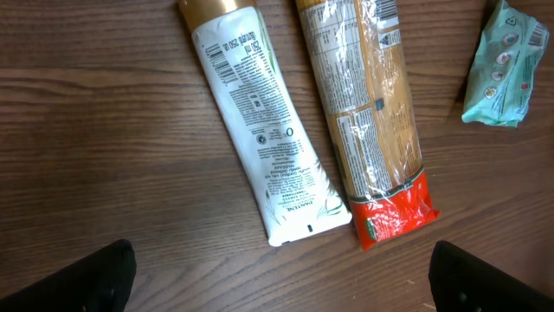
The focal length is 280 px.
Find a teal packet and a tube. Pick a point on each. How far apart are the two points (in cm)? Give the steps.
Teal packet: pixel (514, 35), depth: about 27.2 cm
Tube: pixel (300, 204), depth: about 22.4 cm
Gap across the image: about 26.4 cm
Depth gap = 27.2 - 22.4 = 4.8 cm
Straight-line distance = sqrt(gap across the image^2 + depth gap^2) = sqrt(26.4^2 + 4.8^2) = 26.8 cm
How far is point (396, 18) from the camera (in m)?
0.220
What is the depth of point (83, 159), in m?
0.199
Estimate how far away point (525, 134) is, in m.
0.351
